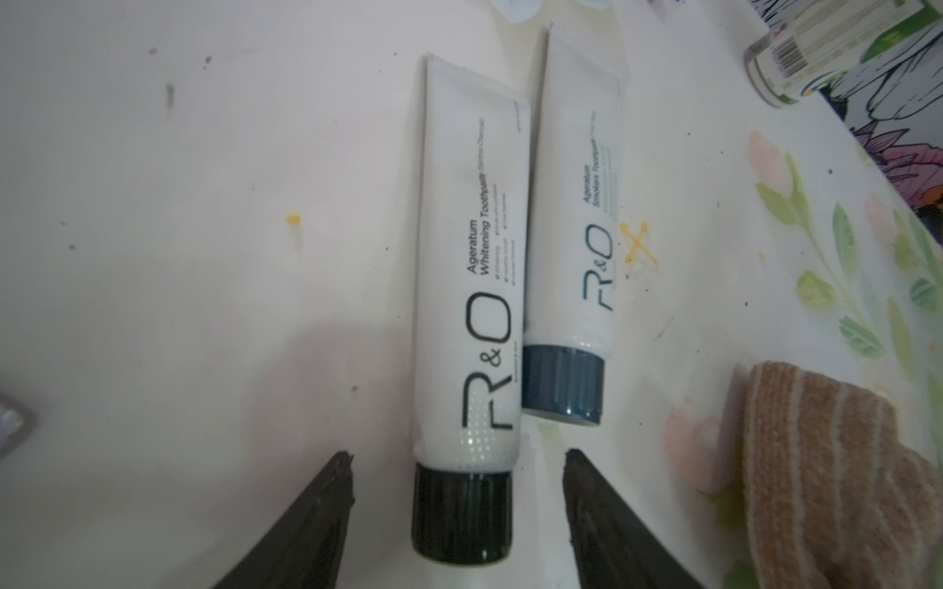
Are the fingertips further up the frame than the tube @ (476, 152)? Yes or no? no
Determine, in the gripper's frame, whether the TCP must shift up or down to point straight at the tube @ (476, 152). up
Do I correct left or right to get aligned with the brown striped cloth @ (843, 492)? right
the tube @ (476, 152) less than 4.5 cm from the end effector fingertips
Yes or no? no
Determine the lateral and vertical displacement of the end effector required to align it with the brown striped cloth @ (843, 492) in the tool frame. right by 13.9 cm, down by 3.0 cm
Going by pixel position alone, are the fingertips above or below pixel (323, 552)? above
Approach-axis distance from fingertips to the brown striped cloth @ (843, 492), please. 1.4 cm
